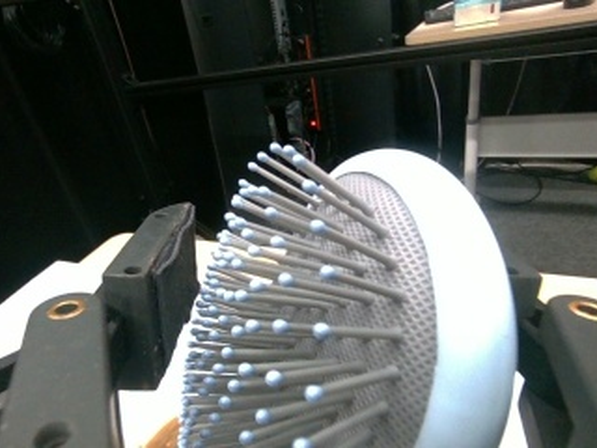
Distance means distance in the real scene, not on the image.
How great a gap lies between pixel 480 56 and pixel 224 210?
36.84 inches

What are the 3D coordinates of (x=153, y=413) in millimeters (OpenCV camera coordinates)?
(-104, 136, 283)

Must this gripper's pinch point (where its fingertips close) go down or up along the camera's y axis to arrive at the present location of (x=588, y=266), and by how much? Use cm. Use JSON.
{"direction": "down", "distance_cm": 12.4}

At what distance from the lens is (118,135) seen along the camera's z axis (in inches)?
53.22

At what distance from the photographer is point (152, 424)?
276mm

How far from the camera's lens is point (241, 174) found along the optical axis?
1.474m

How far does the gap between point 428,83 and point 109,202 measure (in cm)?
121.5

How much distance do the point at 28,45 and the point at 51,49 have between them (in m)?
0.068

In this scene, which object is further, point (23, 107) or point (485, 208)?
point (485, 208)

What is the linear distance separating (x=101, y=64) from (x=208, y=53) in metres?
0.333

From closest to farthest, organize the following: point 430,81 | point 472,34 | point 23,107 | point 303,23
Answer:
point 472,34
point 23,107
point 430,81
point 303,23

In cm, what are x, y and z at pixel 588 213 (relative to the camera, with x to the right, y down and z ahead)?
(105.1, -3.7, 155.0)

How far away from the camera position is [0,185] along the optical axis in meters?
1.055

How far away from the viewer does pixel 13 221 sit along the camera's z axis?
3.596 feet

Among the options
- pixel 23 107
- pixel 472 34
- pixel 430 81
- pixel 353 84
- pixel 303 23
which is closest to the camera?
pixel 472 34

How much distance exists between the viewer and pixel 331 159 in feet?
6.505

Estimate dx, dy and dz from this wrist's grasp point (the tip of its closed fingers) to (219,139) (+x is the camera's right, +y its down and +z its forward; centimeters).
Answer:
(-26.9, -29.2, 123.7)

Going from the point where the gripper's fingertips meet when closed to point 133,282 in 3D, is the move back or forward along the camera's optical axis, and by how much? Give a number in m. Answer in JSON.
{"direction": "back", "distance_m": 0.040}

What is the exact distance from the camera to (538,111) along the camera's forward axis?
4.858ft

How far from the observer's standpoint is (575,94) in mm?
1415

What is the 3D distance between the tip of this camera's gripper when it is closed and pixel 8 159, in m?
1.272

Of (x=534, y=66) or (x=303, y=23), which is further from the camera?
(x=303, y=23)

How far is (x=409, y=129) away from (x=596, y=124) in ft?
1.886

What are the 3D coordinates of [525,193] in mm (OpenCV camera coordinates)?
(926, -126, 1732)

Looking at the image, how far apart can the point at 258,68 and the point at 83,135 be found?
2.155ft

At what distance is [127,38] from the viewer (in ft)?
4.047

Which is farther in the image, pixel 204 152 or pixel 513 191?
pixel 513 191
